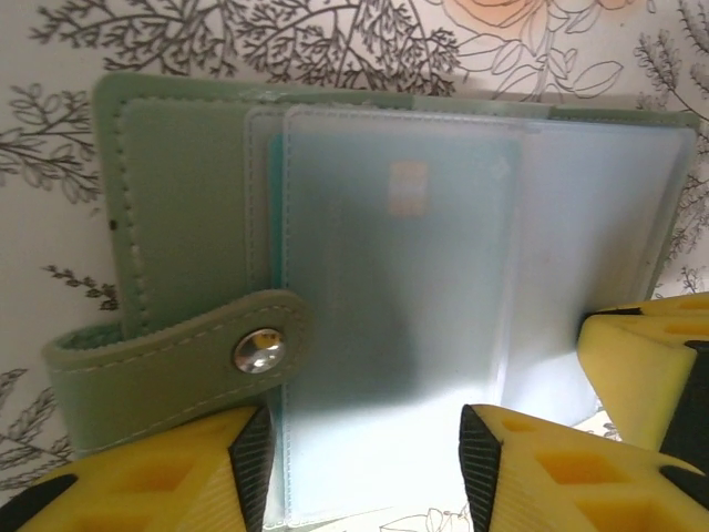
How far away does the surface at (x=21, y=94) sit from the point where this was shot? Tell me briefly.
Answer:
Looking through the camera, the surface at (x=21, y=94) is about 2.6 inches away.
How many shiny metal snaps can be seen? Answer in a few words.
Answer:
Just one
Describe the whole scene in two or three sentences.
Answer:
A grey-green card holder with stitched edges and clear plastic sleeves lies on a white surface printed with dark plant drawings and peach flowers. A pale card with a small orange-toned square shows through the sleeves. Yellow and black gripper parts reach in from the bottom and right.
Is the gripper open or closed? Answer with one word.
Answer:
Open
